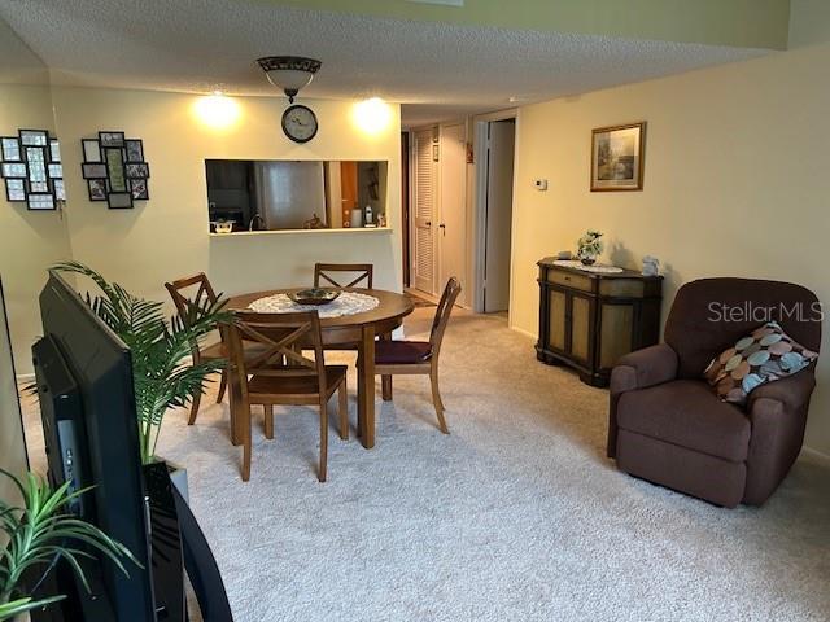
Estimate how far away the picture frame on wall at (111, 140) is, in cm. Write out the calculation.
Edge pixels: (98, 139), (125, 139)
Actual size ≈ 19.7 cm
Apparent size = 125 − 98 = 27 px
Focal length ≈ 590 px
Depth = focal length × actual size / apparent size = 590 × 19.7 / 27 = 430.5 cm
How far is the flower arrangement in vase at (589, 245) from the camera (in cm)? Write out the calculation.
Edge pixels: (589, 230), (589, 265)
Actual size ≈ 26.6 cm
Apparent size = 265 − 230 = 35 px
Depth = focal length × actual size / apparent size = 590 × 26.6 / 35 = 448.4 cm
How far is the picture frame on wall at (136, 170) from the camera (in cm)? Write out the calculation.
Edge pixels: (125, 170), (149, 170)
Actual size ≈ 17.7 cm
Apparent size = 149 − 125 = 24 px
Depth = focal length × actual size / apparent size = 590 × 17.7 / 24 = 435.1 cm
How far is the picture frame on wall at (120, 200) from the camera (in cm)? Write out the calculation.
Edge pixels: (106, 201), (133, 200)
Actual size ≈ 19.9 cm
Apparent size = √((133 − 106)² + (201 − 200)²) = 27 px
Depth = focal length × actual size / apparent size = 590 × 19.9 / 27 = 434.9 cm
